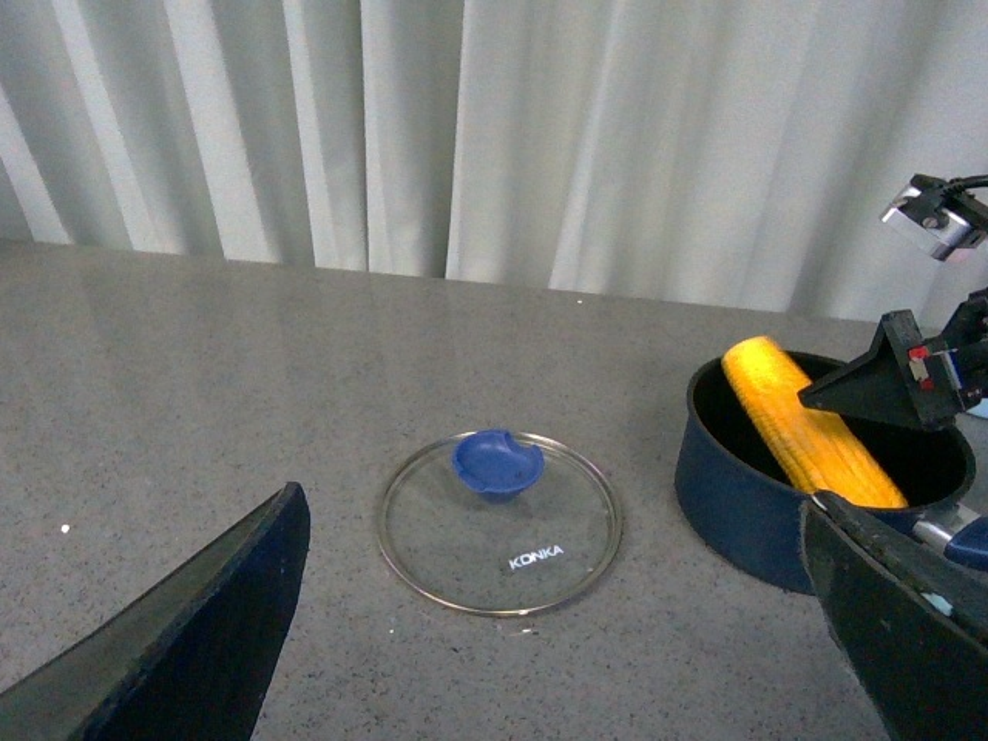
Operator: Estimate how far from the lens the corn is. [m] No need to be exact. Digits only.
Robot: 0.36
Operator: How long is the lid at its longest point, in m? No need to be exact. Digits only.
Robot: 0.16
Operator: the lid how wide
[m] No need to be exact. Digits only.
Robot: 0.11
